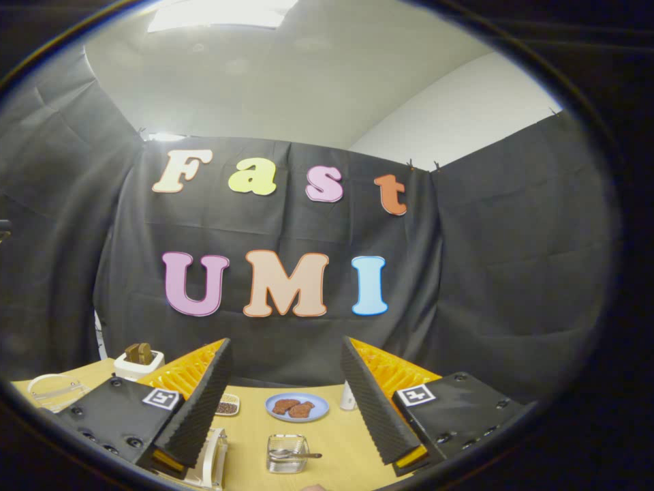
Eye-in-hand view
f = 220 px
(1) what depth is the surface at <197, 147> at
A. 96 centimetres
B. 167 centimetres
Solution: A.
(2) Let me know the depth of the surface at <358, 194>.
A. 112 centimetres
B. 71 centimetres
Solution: A.
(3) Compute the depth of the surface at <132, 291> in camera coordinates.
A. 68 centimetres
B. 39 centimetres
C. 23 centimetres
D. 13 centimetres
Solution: A.
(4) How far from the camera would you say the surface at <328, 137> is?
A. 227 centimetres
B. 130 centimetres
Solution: A.
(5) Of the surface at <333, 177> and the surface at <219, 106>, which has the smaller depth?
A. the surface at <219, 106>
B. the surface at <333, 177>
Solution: B.
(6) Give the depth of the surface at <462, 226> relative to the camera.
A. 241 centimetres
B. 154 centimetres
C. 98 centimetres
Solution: C.
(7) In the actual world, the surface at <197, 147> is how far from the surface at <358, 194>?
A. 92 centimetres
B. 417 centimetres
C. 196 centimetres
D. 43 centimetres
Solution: A.
